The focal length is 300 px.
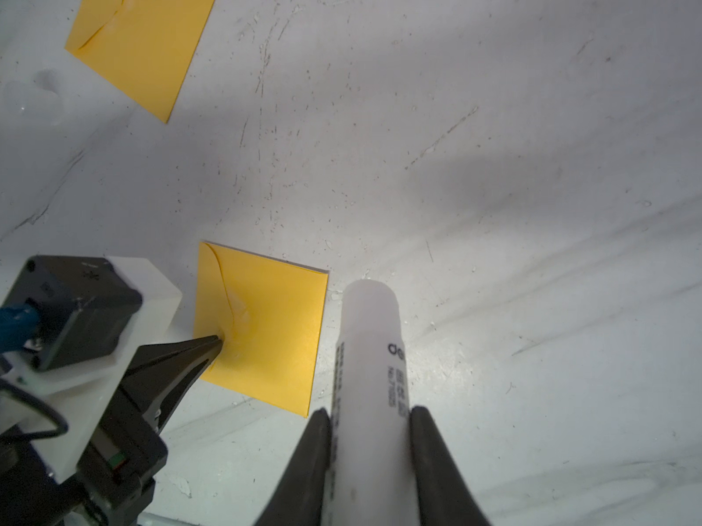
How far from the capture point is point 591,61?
0.155m

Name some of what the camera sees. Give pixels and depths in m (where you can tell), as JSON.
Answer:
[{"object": "small clear cap", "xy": [37, 97]}, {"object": "glue stick", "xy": [370, 346], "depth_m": 0.094}]

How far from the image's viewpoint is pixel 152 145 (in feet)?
0.800

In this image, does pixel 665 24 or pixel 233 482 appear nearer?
pixel 665 24

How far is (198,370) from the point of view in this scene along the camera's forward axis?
232 mm

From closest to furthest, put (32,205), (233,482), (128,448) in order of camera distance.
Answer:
(128,448) < (233,482) < (32,205)

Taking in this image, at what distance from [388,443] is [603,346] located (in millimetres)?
173

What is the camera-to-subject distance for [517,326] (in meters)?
0.185

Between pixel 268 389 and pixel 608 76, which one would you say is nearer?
pixel 608 76

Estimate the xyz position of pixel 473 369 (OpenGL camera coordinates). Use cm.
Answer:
(8.3, -6.7, -19.6)

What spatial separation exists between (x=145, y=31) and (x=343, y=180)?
191 millimetres

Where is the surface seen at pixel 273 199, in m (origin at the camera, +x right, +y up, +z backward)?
(-0.056, 0.044, -0.221)

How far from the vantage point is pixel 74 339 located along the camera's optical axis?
115mm

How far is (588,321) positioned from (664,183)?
0.082 meters

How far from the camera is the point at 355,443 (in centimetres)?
7.7

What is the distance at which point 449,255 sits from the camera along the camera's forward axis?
0.191 m

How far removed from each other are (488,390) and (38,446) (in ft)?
0.783

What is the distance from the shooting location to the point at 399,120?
7.40 inches
